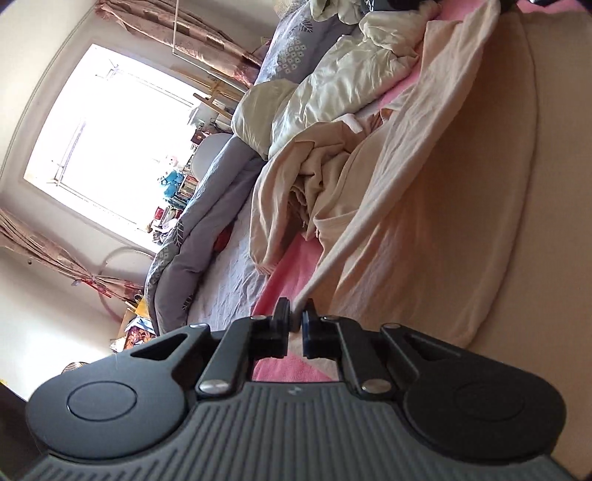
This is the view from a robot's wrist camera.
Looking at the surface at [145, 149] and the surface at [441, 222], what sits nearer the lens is the surface at [441, 222].
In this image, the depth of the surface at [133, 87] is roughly 2.3 meters.
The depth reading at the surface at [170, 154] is 2.7 meters.
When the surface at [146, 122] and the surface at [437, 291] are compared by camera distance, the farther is the surface at [146, 122].
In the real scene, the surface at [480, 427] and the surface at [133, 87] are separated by 3.4 meters, point to point.
